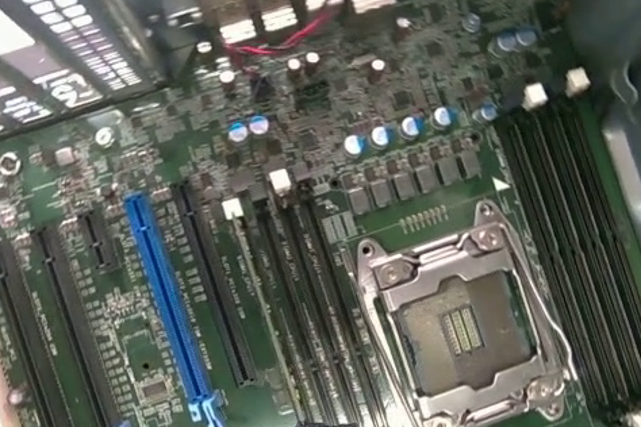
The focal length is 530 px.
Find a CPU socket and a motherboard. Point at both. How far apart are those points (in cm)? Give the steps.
CPU socket: pixel (461, 324), depth ≈ 23.4 cm
Motherboard: pixel (365, 230), depth ≈ 23.6 cm
Difference across the image ≈ 5.9 cm
Depth difference = 23.6 − 23.4 = 0.2 cm
Straight-line distance = √(difference across the image² + depth difference²) = √(5.9² + 0.2²) = 5.9 cm
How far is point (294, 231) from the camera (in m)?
0.23
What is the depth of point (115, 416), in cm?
22.5
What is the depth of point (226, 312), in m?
0.22
